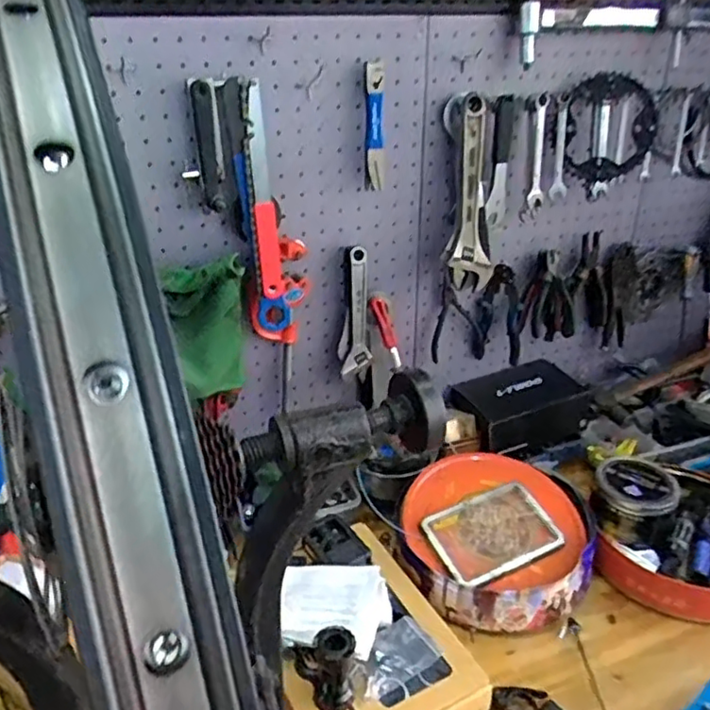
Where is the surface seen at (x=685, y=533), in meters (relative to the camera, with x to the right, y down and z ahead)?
(0.534, 0.289, 1.014)

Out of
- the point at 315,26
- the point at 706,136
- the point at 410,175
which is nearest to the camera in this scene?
the point at 315,26

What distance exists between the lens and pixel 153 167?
33.32 inches

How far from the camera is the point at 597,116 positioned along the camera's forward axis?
0.966m

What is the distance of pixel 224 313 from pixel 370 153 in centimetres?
31.6

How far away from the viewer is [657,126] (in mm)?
1012

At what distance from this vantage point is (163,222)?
88.0 centimetres

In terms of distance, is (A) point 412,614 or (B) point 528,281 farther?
(B) point 528,281

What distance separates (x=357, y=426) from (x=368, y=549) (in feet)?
1.846

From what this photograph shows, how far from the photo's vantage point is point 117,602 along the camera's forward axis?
0.380 feet

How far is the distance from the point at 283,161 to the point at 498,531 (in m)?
0.637

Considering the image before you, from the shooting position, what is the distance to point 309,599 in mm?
807

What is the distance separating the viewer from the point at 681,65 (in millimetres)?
878

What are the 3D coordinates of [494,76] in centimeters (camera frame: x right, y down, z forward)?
(20.4, -40.7, 92.0)

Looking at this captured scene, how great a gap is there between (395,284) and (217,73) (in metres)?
0.423

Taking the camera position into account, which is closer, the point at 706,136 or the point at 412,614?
the point at 412,614

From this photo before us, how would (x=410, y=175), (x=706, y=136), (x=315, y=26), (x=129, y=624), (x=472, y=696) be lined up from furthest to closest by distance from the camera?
(x=706, y=136) > (x=410, y=175) > (x=315, y=26) > (x=472, y=696) > (x=129, y=624)

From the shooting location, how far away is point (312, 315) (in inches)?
40.94

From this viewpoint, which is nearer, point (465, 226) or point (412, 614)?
point (412, 614)

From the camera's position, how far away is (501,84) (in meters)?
0.936

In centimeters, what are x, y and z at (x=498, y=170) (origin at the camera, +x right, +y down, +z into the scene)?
(22.9, -29.4, 100.2)

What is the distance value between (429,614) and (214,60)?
2.549 feet

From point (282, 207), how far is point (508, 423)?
554mm
